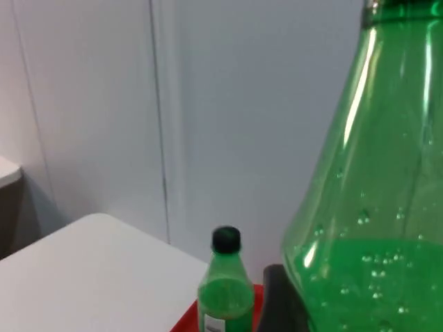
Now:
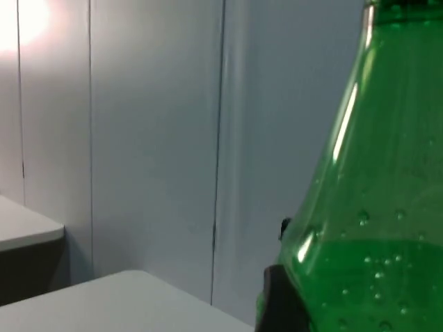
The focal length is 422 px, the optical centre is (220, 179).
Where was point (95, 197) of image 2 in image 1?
[45, 143]
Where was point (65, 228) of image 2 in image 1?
[22, 169]
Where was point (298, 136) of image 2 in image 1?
[230, 107]
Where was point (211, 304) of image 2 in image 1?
[170, 241]
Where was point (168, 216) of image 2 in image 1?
[120, 166]
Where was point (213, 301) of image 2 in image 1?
[171, 239]
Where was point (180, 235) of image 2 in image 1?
[134, 184]
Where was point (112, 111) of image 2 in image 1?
[43, 60]
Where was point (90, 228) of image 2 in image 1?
[46, 171]
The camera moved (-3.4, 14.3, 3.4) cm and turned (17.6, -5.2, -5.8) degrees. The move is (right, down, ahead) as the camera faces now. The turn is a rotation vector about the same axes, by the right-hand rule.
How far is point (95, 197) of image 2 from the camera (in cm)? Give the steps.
Match in image 1: (45, 143)
Lens distortion: small
Corrected for the turn = (45, 143) rotated by (-17.6, 5.2, 5.8) degrees = (84, 258)
Parallax in y = 258 − 197 = 61 px
Pixels from centre = 258 − 179 = 79 px
Depth = (focal length × move down − pixels from centre × move ahead) / parallax = (422 × 14.3 − 79 × 3.4) / 61 = (6034.6 − 268.6) / 61 = 5766 / 61 = 94.5 cm
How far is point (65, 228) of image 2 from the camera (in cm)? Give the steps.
Match in image 1: (22, 169)
Lens distortion: small
Corrected for the turn = (22, 169) rotated by (-17.6, 5.2, 5.8) degrees = (57, 281)
Parallax in y = 281 − 228 = 53 px
Pixels from centre = 281 − 179 = 102 px
Depth = (focal length × move down − pixels from centre × move ahead) / parallax = (422 × 14.3 − 102 × 3.4) / 53 = (6034.6 − 346.8) / 53 = 5687.8 / 53 = 107.3 cm
